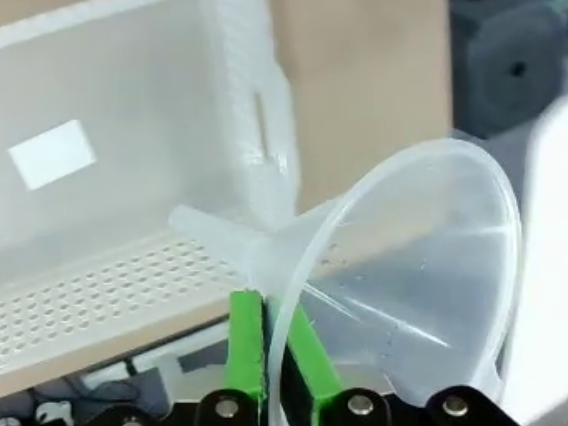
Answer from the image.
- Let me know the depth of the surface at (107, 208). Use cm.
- Looks like 42.5 cm.
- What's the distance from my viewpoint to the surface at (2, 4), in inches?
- Approximately 12.8 in.
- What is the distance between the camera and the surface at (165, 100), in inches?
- The depth is 15.9 in.
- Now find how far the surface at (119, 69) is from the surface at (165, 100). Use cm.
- About 4.1 cm, straight-line.
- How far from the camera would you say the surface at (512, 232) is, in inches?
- It's roughly 6.7 in from the lens.
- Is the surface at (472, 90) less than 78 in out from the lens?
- Yep.
